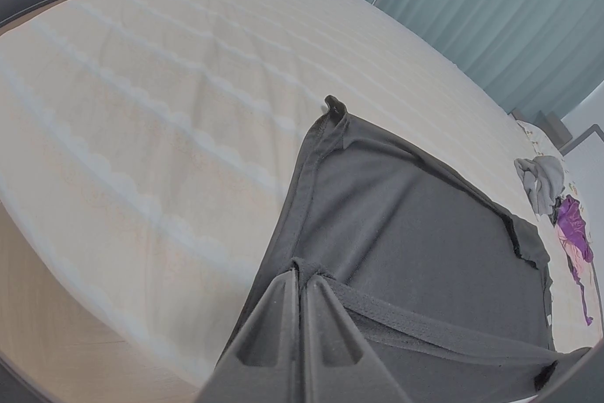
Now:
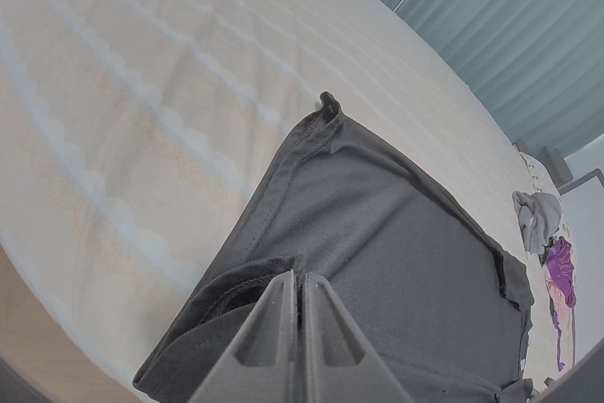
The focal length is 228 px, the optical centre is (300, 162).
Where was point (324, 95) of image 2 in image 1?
[328, 99]
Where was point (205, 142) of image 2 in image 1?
[237, 155]
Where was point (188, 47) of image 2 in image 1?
[202, 73]
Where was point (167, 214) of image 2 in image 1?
[219, 220]
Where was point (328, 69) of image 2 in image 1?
[325, 73]
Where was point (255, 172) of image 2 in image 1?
[285, 174]
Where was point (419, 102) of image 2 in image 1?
[412, 89]
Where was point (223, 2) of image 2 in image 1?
[219, 26]
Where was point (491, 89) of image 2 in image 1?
[481, 64]
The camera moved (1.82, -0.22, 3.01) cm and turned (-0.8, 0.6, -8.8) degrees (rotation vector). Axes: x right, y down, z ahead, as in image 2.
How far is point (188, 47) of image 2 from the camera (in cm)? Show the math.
In image 1: (202, 73)
Lens distortion: too large to triangulate
Estimated depth ~ 21.0 cm
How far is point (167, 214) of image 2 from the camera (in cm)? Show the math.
In image 1: (219, 220)
Lens distortion: too large to triangulate
Estimated depth ~ 13.5 cm
